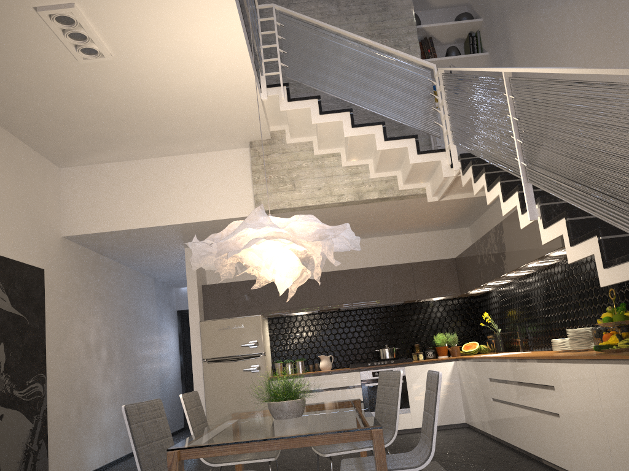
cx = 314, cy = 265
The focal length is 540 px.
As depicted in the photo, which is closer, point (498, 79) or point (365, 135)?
point (498, 79)

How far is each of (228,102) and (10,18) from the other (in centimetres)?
195

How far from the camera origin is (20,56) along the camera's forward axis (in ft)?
13.6

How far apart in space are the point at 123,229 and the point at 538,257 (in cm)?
438

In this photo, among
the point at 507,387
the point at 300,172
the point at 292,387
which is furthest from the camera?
the point at 300,172

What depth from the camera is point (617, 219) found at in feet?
7.82

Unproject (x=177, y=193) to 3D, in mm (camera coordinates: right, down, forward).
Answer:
(-1575, -826, 6240)

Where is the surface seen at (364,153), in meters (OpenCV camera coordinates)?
(0.54, -1.20, 5.85)

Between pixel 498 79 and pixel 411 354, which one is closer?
pixel 498 79

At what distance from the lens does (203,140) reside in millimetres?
5994

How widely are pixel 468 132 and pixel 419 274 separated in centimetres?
338

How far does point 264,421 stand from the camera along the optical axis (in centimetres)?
331

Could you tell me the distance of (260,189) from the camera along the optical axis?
6.03 meters

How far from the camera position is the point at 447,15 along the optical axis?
7.01 metres

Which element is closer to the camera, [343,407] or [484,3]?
[343,407]

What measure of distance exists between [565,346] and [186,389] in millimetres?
7661

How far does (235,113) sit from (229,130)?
0.40 metres

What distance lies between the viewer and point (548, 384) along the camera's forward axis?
418cm

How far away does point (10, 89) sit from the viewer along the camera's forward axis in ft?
15.0

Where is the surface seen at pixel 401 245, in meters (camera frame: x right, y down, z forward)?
(1.28, -0.30, 7.99)

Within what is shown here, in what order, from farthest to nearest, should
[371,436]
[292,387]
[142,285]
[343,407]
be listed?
[142,285] → [343,407] → [292,387] → [371,436]

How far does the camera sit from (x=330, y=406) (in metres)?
3.79

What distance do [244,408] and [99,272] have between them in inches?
102
